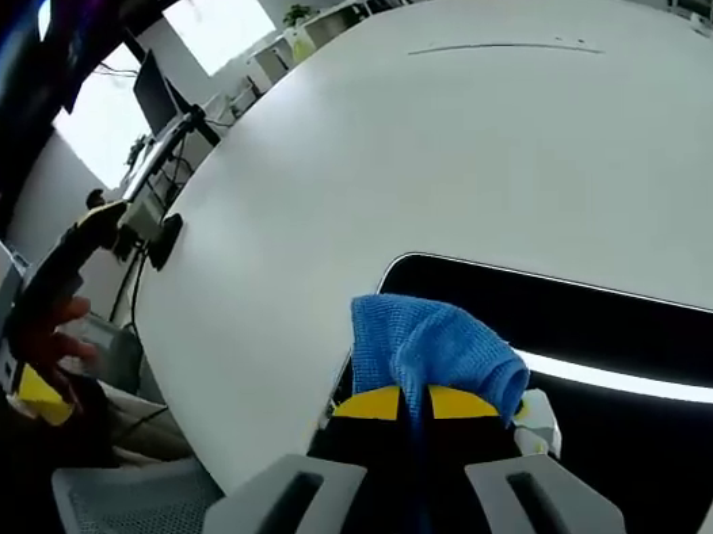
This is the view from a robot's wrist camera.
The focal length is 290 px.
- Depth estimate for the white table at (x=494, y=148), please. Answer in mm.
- about 185 millimeters
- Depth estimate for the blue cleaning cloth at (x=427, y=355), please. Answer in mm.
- about 108 millimeters
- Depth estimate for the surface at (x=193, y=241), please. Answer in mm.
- about 374 millimeters
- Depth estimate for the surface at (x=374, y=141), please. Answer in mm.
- about 258 millimeters
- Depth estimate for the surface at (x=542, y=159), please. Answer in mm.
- about 159 millimeters
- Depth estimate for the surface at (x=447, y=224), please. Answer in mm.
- about 173 millimeters
